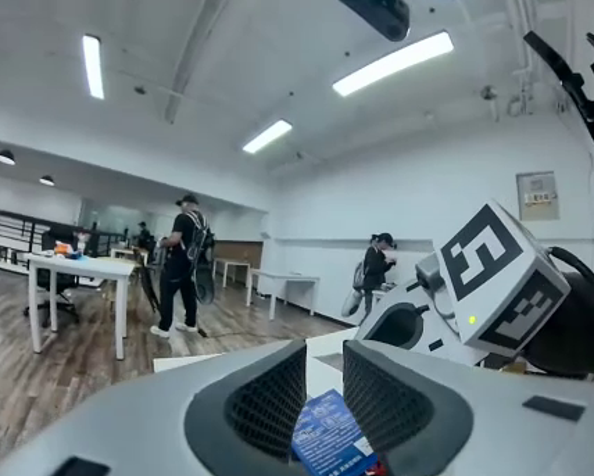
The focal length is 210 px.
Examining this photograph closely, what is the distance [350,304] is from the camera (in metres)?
2.92

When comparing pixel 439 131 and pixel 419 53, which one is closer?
pixel 419 53

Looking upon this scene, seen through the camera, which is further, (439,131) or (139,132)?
(139,132)

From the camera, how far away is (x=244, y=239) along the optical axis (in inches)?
221.91

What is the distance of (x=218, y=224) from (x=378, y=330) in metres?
6.70

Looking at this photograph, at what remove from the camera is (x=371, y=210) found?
3.07 metres

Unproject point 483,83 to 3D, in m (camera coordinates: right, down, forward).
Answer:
(2.072, -1.806, 1.509)

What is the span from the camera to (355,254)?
3280 mm

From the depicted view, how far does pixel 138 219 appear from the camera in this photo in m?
4.70

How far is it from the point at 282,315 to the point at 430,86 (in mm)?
4038

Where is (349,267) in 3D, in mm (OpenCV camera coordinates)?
(846, 481, 3340)

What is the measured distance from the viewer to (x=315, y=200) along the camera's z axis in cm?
405.8

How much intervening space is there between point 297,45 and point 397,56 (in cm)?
125.2

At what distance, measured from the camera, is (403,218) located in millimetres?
2651

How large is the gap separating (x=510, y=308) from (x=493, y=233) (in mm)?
47

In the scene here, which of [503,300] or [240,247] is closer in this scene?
[503,300]

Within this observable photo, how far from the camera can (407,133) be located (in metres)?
2.70
